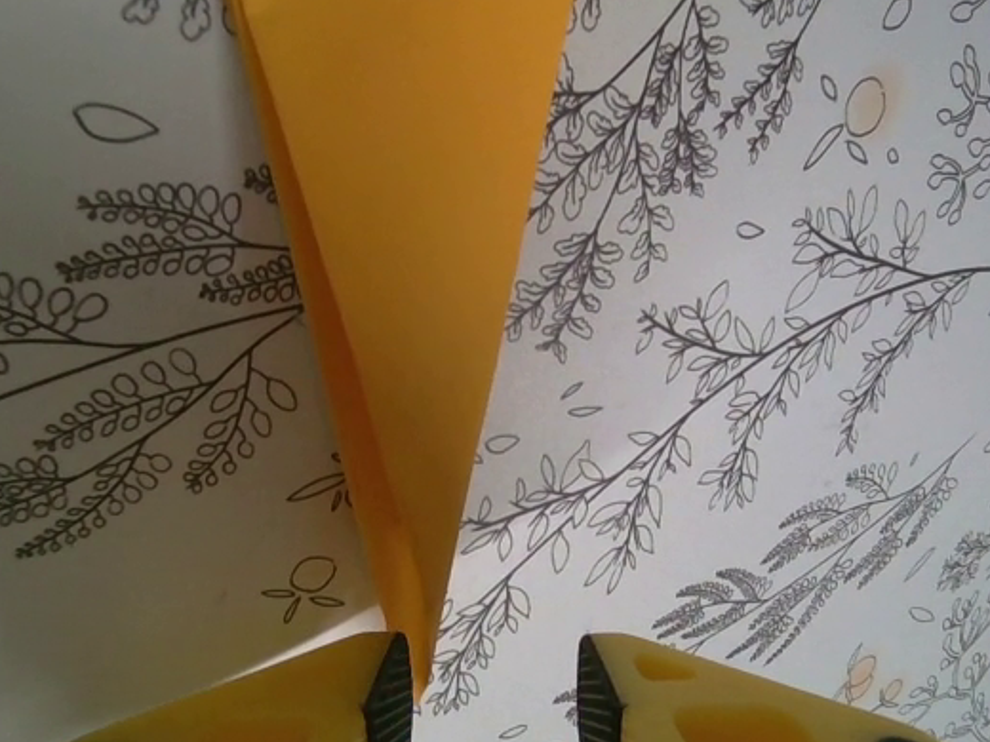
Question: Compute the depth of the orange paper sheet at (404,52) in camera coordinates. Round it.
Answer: ~3 inches.

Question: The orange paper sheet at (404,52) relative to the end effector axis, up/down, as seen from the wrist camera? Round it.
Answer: 3 inches up.

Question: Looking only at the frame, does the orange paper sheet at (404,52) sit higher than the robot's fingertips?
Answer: Yes.

